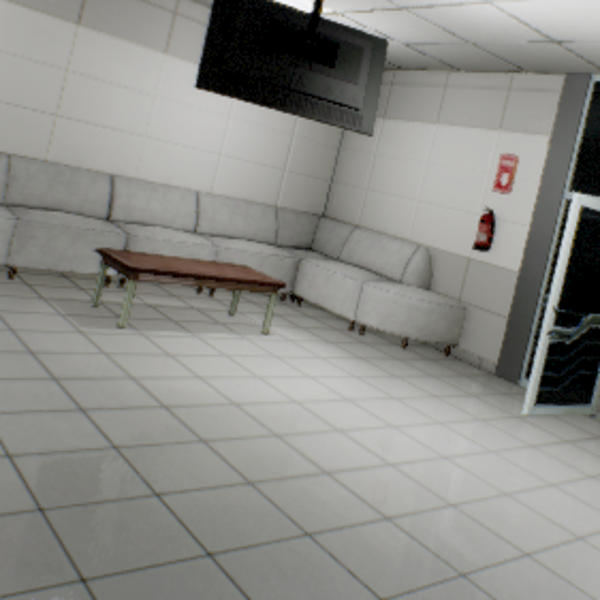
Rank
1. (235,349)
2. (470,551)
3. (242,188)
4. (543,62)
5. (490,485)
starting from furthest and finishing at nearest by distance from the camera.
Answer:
(242,188) → (543,62) → (235,349) → (490,485) → (470,551)

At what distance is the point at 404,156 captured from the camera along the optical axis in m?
8.59

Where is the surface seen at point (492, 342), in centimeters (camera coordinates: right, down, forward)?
(211, 43, 736)

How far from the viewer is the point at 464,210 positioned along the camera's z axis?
25.4ft

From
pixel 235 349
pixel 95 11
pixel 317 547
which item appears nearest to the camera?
pixel 317 547

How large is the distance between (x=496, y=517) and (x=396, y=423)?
1.29 metres

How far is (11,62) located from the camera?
7.00 metres

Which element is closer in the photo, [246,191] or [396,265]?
[396,265]

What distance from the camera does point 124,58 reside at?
7.59 meters

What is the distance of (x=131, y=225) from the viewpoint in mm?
7679

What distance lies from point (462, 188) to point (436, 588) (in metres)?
5.53

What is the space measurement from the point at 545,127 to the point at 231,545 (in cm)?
560

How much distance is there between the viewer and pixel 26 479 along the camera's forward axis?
328 cm

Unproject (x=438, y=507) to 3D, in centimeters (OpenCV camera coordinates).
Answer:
(77, 108, 383)

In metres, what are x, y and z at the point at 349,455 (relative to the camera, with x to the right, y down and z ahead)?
(0.32, 0.90, 4.27)

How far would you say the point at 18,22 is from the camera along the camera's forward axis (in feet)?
22.7

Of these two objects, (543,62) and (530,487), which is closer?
(530,487)

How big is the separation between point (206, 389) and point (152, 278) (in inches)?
57.9

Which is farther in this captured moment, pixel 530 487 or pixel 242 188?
pixel 242 188

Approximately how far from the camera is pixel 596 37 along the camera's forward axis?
17.2 feet

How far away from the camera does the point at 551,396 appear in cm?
609

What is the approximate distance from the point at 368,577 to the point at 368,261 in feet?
19.0

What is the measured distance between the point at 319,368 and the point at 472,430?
144 cm
